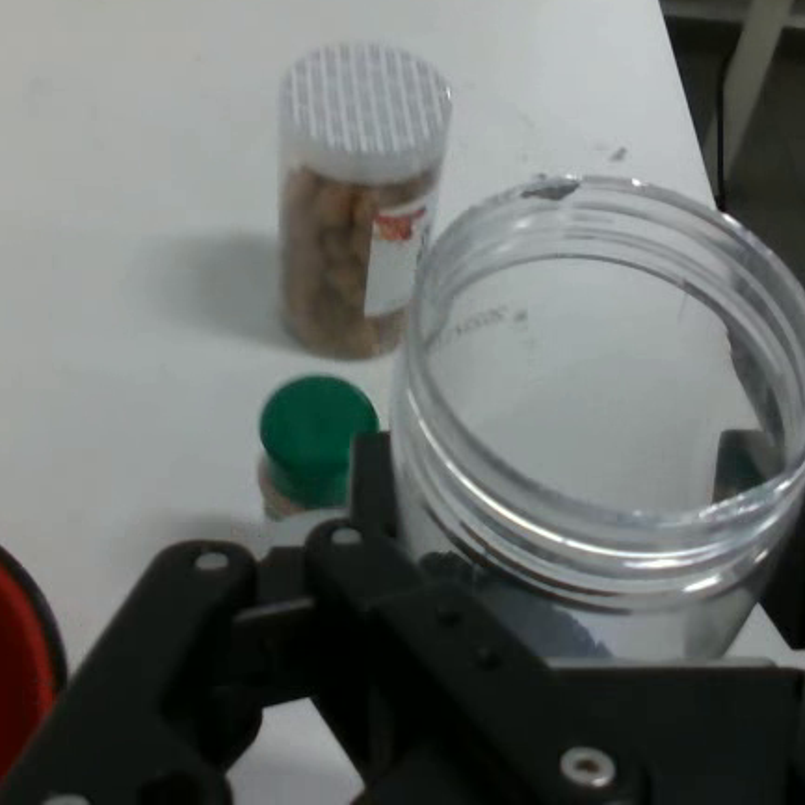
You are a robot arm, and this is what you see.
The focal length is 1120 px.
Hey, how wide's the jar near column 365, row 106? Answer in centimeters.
6.1 cm
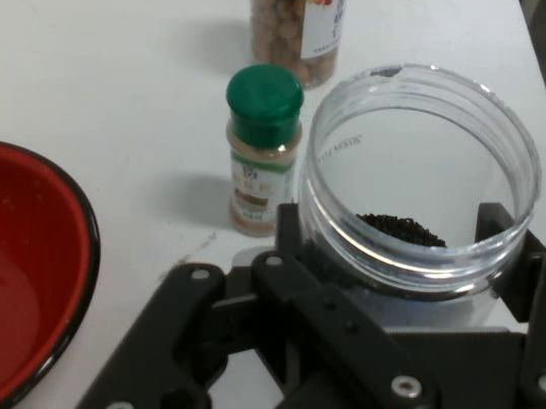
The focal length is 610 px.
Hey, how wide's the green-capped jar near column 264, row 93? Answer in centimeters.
3.2 cm
